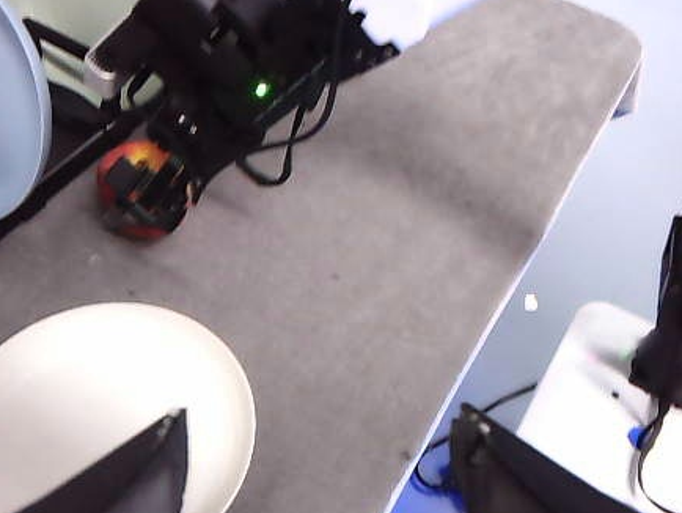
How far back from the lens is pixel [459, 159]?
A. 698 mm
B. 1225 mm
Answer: A.
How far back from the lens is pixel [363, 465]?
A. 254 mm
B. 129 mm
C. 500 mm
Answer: C.
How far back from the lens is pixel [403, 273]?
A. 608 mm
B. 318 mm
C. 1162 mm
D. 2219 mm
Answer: A.
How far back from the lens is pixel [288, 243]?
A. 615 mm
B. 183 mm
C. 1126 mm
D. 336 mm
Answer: A.
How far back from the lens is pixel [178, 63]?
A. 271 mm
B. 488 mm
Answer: B.
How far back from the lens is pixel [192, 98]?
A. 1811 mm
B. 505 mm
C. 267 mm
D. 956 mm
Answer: B.
